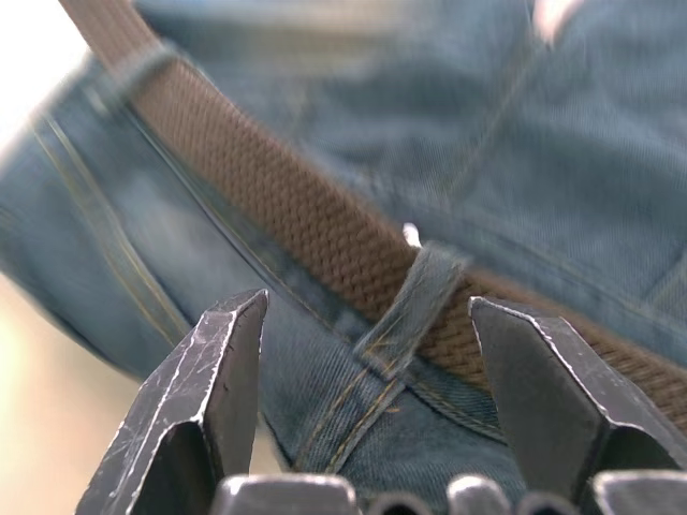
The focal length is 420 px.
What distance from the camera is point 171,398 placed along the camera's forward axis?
0.063 meters

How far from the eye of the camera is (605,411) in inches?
2.42

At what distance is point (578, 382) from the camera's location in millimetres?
66

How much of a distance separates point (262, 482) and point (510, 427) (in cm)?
5.6

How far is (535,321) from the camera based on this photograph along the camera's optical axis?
3.16 inches

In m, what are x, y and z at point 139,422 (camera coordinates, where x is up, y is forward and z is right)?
(-0.024, 0.061, -0.030)

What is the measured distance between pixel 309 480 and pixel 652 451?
48mm

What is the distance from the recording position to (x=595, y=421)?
0.204 ft

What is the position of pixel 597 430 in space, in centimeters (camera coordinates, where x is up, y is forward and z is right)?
(-2.6, 6.2, 3.8)

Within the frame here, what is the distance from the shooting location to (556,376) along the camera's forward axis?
0.070 meters

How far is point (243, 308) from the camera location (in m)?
0.086

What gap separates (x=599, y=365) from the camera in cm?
6.9

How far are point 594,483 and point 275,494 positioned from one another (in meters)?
0.041

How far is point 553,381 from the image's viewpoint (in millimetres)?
71

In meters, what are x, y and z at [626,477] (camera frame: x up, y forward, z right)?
(-0.028, 0.053, 0.036)
